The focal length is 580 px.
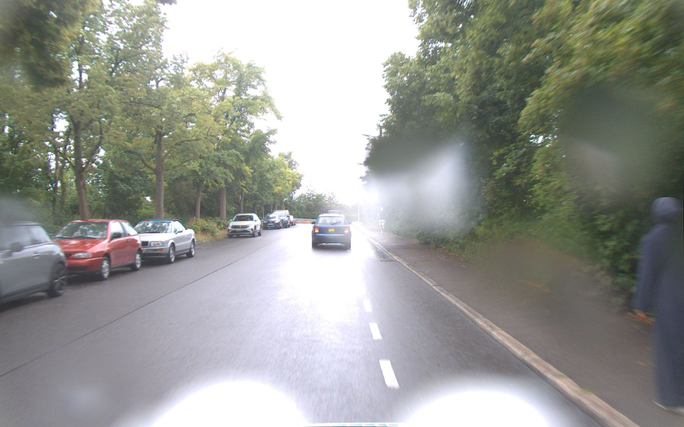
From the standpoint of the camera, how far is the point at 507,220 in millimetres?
14747

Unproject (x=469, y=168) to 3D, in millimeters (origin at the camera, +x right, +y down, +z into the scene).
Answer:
(3819, -1230, 18039)

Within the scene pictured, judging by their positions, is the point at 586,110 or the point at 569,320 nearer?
the point at 586,110

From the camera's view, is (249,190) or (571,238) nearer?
(571,238)

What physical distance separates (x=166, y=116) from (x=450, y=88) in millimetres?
11431

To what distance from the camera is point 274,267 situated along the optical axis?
1639cm

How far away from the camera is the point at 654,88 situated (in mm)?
5559

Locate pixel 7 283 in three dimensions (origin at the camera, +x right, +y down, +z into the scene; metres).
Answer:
(-5.40, 1.11, 9.13)

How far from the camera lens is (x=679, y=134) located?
6.55 meters

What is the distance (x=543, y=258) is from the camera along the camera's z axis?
41.4ft

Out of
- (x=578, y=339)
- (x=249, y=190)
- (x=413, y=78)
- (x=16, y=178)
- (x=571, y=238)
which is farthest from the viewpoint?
(x=249, y=190)

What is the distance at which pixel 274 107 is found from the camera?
133 feet

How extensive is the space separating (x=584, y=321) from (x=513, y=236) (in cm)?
562

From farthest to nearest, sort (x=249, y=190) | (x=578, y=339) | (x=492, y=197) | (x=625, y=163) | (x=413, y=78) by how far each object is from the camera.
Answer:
1. (x=249, y=190)
2. (x=413, y=78)
3. (x=492, y=197)
4. (x=625, y=163)
5. (x=578, y=339)

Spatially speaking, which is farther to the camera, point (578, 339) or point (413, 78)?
point (413, 78)

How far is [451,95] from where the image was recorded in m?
15.0

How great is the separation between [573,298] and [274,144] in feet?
109

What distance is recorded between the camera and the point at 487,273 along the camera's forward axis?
1373 cm

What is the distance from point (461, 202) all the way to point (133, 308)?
10172 mm

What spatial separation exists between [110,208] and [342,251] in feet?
52.1

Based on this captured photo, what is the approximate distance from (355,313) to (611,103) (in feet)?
15.3

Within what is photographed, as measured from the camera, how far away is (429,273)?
14.2 m

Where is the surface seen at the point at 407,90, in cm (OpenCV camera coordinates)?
(180, -343, 1731)
